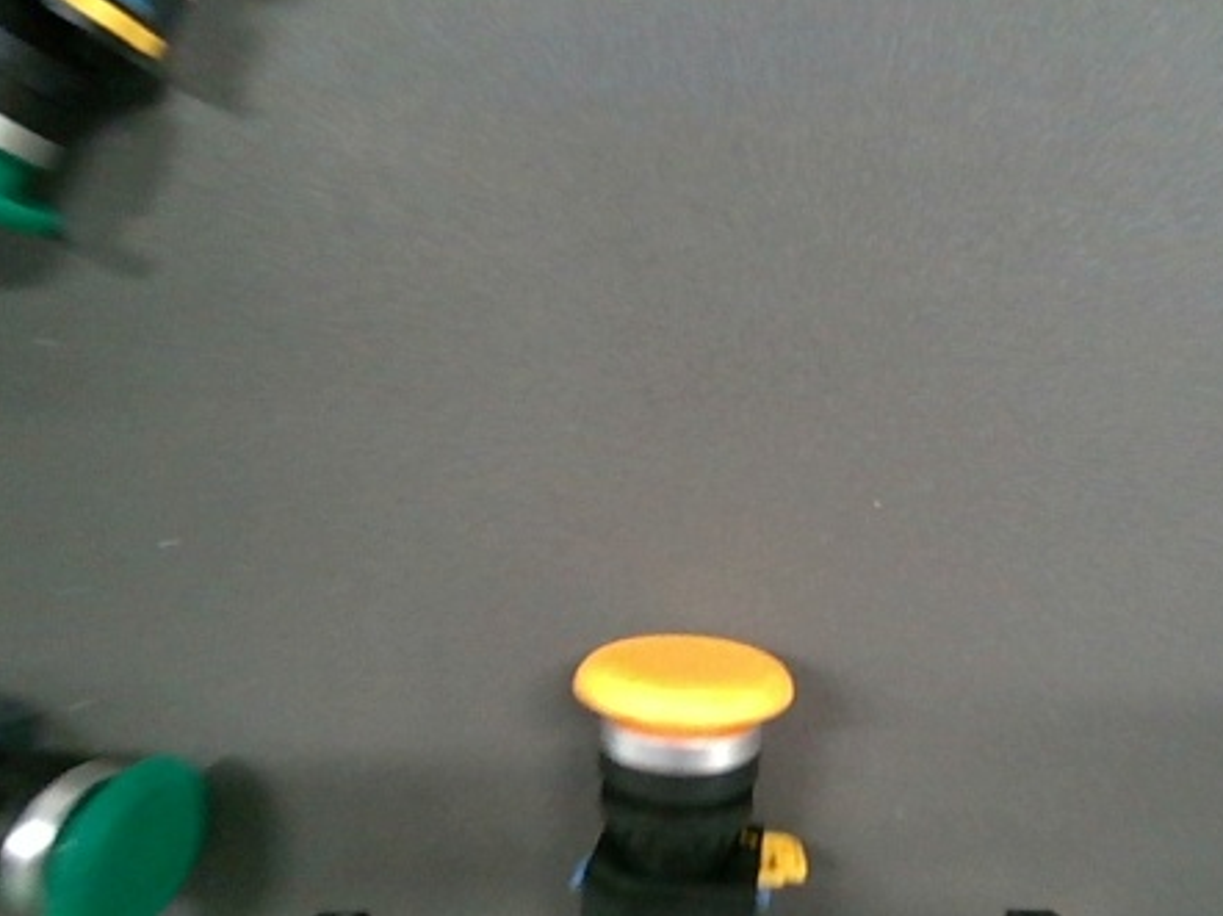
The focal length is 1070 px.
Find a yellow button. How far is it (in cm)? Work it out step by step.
Pixel: (654, 684)
Edges: (574, 686), (792, 686)
Span in the image = 792 - 574 = 218 px
Actual span ~ 3.9 cm
Distance from the camera = focal length * actual span / span in the image = 1070 * 3.9 / 218 = 19.1 cm
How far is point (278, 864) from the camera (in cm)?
22.3
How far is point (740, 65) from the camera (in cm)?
19.7
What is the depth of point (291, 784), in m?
0.221
